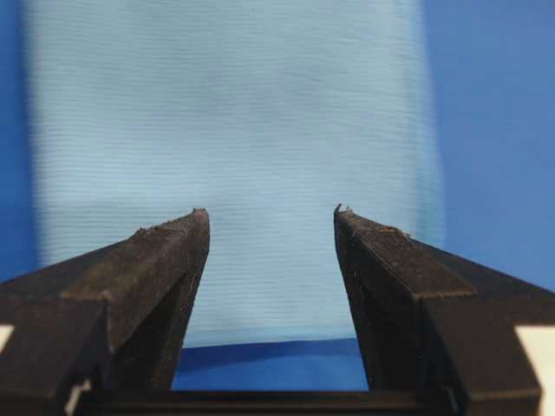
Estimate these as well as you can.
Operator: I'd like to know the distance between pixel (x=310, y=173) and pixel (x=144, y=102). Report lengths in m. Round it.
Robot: My estimate is 0.07 meters.
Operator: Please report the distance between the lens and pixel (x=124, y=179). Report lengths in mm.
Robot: Around 215 millimeters.
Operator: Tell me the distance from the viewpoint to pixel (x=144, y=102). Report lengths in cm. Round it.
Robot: 22 centimeters.
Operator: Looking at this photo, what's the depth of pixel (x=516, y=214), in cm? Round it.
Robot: Pixel (x=516, y=214) sits about 22 centimeters away.
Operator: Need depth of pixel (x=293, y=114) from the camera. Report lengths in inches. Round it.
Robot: Close to 9 inches.
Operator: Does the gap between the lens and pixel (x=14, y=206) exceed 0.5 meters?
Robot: No
